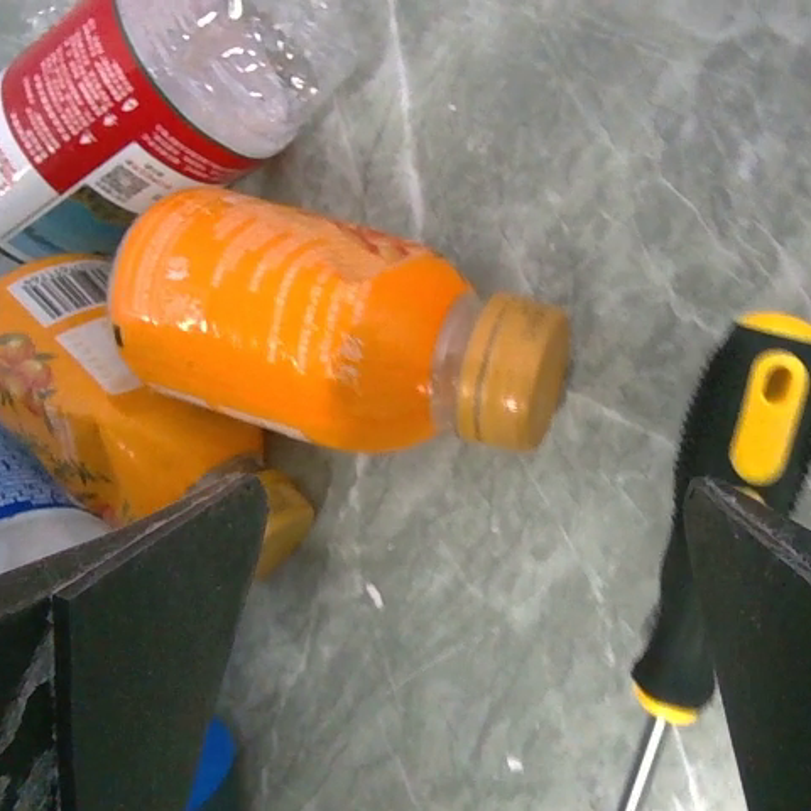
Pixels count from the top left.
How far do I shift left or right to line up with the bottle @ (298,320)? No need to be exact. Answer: Left: 4 cm
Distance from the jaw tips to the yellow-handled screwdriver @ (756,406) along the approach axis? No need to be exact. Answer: Approx. 2 cm
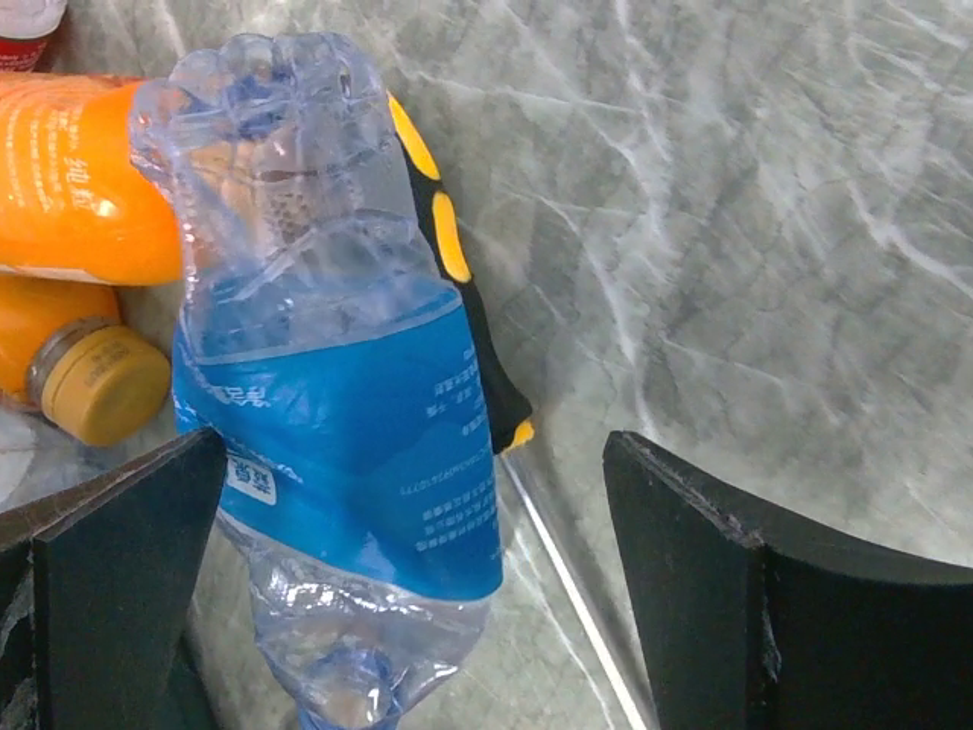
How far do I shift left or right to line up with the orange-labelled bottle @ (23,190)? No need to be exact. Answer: Left: 10 cm
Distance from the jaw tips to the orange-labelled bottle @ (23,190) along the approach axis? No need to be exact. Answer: Approx. 6 cm
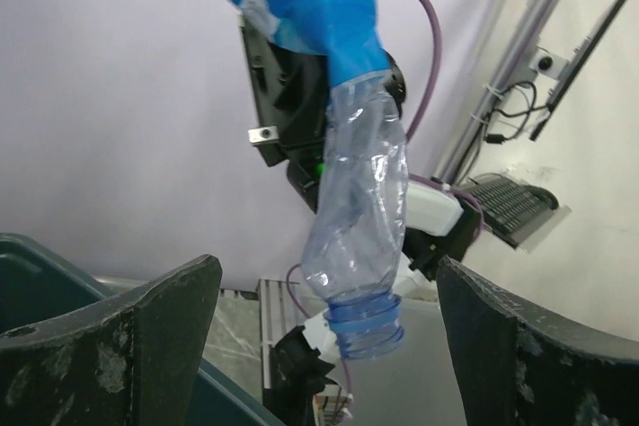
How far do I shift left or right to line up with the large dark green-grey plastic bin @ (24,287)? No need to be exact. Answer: Left: 26 cm
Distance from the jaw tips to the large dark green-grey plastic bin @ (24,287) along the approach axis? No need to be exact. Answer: Approx. 7 cm
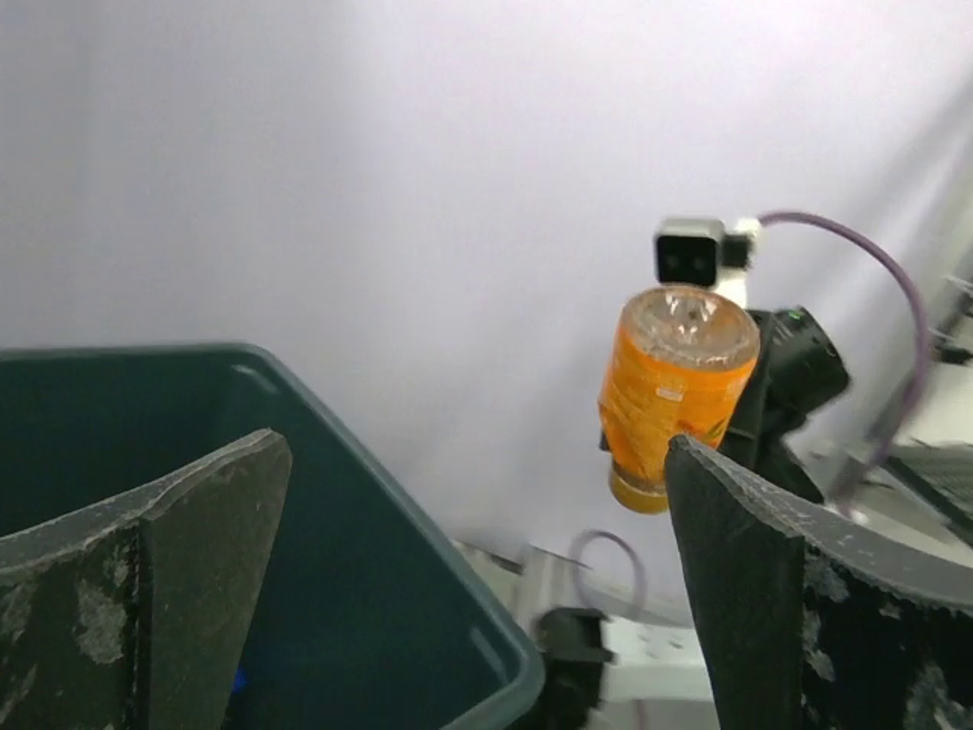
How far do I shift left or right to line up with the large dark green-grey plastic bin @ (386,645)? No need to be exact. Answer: Left: 6 cm
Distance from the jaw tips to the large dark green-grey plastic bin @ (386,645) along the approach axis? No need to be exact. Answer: Approx. 3 cm
